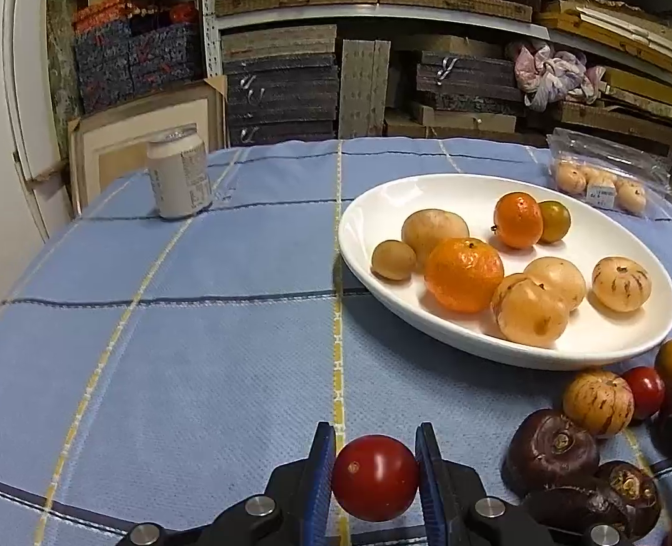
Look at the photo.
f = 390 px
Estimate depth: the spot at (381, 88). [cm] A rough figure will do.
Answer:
Depth: 124 centimeters.
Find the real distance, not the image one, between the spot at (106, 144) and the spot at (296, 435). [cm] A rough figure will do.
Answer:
Around 141 centimeters, point to point.
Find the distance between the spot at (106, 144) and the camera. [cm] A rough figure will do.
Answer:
117 centimeters.
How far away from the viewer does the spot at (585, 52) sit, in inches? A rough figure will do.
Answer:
Estimated at 42 inches.
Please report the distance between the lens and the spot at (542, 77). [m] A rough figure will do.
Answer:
1.06 meters from the camera.
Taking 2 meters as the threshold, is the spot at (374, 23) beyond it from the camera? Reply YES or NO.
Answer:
NO.
